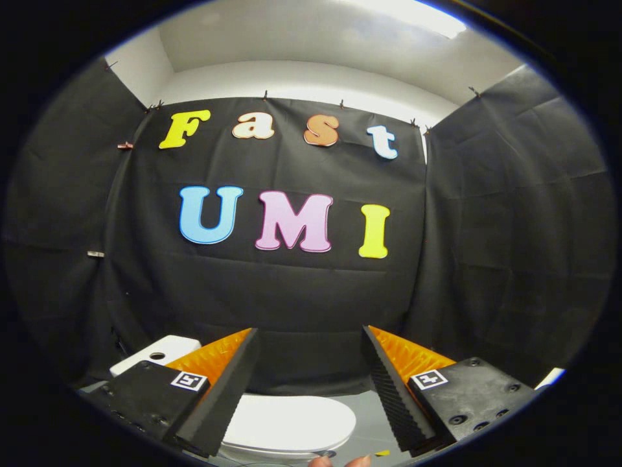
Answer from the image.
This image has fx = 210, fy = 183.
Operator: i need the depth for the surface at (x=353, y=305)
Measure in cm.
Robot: 98.5 centimetres
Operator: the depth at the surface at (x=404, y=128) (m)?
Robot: 1.256 metres
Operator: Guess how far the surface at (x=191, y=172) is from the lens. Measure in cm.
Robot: 94.6 centimetres
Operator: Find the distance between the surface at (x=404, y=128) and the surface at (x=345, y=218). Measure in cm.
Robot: 96.1 centimetres
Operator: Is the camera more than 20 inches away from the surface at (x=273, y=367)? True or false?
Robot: true
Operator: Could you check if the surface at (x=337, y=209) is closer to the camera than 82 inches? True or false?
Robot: true
